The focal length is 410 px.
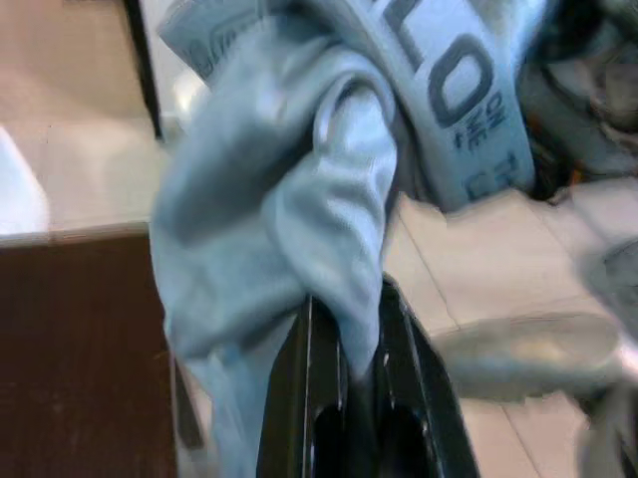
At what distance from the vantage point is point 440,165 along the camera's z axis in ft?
0.369

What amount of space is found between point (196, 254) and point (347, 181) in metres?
0.064

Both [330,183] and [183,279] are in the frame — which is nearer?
[330,183]

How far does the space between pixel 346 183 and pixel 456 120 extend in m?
0.043

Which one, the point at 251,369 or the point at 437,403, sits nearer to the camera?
the point at 437,403

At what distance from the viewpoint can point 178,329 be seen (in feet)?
0.409

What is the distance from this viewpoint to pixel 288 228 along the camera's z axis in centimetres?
8.9

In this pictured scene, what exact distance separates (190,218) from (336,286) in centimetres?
6.5

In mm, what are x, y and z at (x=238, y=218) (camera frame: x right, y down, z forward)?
(-25, -6, 119)

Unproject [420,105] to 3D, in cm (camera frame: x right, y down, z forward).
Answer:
(2.5, -3.4, 10.3)

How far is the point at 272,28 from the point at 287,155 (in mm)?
35

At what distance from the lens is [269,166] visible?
0.348ft

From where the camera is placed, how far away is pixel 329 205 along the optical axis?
3.20 inches

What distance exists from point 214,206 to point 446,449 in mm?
87

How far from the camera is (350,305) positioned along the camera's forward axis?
2.95 inches

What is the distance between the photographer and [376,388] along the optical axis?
73mm

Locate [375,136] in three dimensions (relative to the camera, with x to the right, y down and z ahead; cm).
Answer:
(1.2, -2.3, 9.0)

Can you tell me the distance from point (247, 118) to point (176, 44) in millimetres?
79

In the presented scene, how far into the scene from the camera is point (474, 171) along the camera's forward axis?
11.4 centimetres

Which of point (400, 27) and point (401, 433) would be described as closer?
point (401, 433)

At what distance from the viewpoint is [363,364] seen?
7.5 cm
